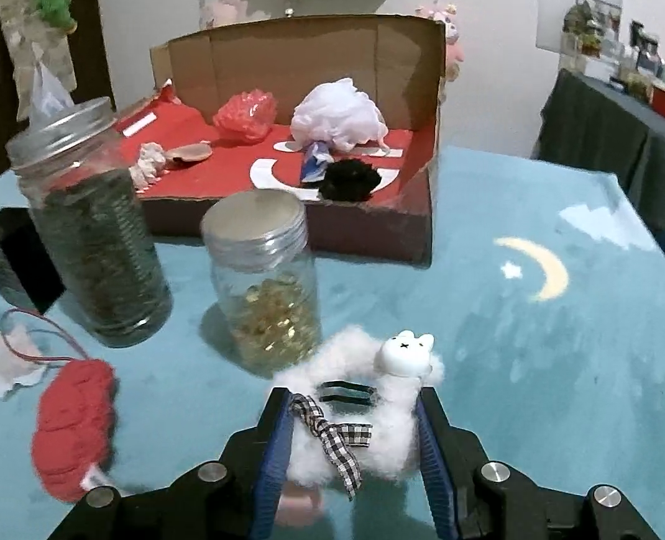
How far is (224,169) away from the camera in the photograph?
344 millimetres

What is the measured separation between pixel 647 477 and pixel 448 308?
0.137 m

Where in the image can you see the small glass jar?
[263,277]

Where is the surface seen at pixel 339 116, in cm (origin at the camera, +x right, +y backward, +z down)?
(0.5, -33.2, -14.1)

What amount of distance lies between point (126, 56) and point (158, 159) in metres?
1.468

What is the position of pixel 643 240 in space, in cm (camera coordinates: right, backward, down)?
(25.5, -24.0, -3.1)

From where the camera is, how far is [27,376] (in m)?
0.161

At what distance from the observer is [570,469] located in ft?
0.390

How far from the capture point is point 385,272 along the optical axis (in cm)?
22.3

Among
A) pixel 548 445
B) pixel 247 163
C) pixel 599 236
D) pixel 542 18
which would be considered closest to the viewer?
pixel 548 445

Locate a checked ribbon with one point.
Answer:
(336, 444)

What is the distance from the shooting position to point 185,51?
409mm

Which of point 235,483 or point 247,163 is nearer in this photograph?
point 235,483

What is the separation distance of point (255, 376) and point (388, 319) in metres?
0.073

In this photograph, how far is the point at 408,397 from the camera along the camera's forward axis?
0.349ft

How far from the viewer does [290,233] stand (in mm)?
132

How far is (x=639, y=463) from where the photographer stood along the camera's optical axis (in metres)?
0.112

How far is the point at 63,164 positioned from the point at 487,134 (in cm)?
130.0

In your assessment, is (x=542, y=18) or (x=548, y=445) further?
(x=542, y=18)
